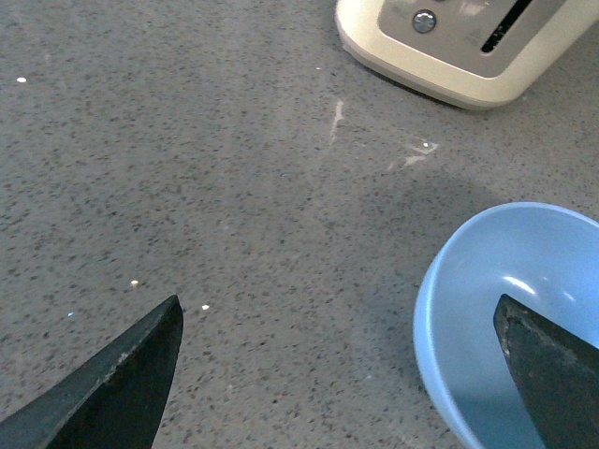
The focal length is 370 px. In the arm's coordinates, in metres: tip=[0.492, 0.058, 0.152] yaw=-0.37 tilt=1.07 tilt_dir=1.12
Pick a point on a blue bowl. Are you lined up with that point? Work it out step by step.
Blue bowl: pixel (531, 252)
Where the gripper would land if lowered vertically: (280, 374)
Offset right in the image ≈ 0.139 m
Offset up in the image ≈ 0.067 m
Image right, in the arm's axes = (cos(yaw), sin(yaw)) = (cos(-0.37), sin(-0.37)) = (0.932, -0.362)
Image up, in the arm's axes = (-sin(yaw), cos(yaw)) = (0.362, 0.932)
Move = offset right * image right + offset up * image up = 0.139 * (0.932, -0.362) + 0.067 * (0.362, 0.932) = (0.154, 0.012) m
Goal = tip + move = (0.492, 0.058) + (0.154, 0.012) = (0.646, 0.070) m
Length of the move = sqrt(0.154^2 + 0.012^2) = 0.154 m
Lined up (within 0.02 m)? 0.154 >= 0.02, so no
